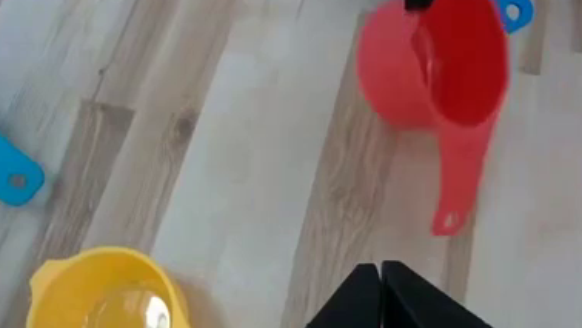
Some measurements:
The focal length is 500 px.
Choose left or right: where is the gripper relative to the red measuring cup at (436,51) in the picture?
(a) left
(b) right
a
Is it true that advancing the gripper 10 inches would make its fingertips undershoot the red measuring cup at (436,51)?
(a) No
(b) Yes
a
